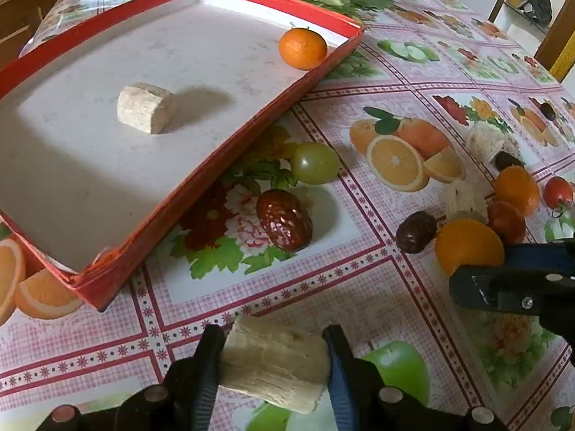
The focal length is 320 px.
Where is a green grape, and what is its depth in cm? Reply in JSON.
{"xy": [315, 162], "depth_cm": 15.2}
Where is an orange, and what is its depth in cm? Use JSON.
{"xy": [303, 48], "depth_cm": 18.8}
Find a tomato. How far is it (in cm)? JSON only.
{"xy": [507, 221], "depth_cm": 14.4}
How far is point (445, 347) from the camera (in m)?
0.133
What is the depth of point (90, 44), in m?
0.196
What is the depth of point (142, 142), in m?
0.154
